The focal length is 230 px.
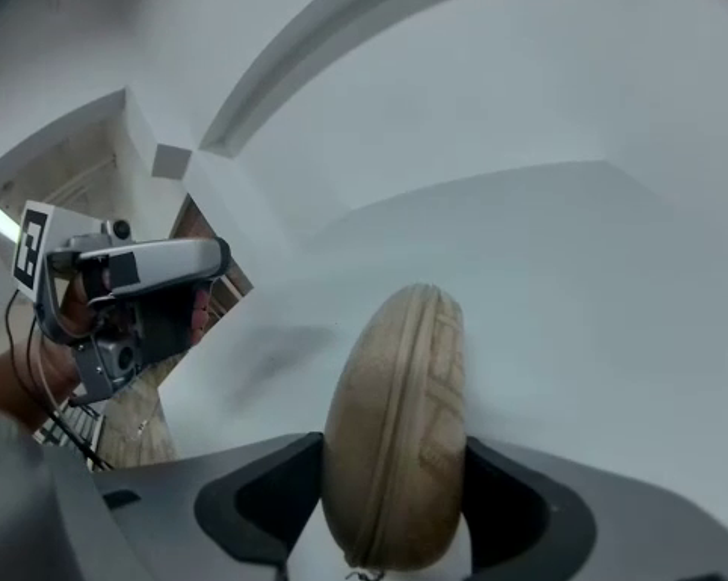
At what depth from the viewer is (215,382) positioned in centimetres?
34.8

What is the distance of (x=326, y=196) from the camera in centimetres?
112.9

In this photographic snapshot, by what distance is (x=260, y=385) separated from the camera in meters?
0.284

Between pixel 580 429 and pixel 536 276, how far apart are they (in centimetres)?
18.7

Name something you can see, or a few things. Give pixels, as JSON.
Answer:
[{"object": "small pull cord", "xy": [363, 575]}, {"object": "case", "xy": [391, 408]}]

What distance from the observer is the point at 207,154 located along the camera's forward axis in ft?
3.774

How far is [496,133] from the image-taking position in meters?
0.611

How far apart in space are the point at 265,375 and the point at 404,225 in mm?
465

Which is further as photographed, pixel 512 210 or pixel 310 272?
pixel 310 272

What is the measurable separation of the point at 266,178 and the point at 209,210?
51.0cm

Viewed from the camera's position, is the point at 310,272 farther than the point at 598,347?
Yes

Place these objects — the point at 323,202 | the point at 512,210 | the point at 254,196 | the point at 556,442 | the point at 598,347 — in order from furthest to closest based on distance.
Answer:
the point at 254,196 > the point at 323,202 > the point at 512,210 > the point at 598,347 > the point at 556,442

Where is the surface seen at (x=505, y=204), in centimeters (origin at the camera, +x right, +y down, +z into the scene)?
(30.6, -20.1, 44.5)

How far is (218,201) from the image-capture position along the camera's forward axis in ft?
4.177

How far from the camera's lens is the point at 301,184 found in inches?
45.51

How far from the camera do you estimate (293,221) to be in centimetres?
136.1

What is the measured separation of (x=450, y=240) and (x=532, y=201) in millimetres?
224

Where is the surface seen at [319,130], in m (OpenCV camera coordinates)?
(-0.201, -0.698, 0.913)
